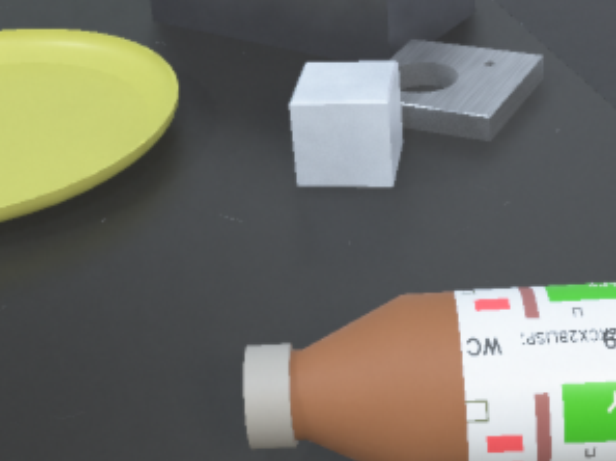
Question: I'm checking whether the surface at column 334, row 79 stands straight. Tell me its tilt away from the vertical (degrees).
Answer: 90

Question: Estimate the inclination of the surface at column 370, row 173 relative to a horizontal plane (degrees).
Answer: 90

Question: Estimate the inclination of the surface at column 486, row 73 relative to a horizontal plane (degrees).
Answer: 1

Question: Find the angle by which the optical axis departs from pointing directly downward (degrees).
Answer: 59

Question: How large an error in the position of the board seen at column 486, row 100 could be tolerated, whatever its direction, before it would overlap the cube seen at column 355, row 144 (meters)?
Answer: 0.015

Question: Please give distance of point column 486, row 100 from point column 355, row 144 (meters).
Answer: 0.078

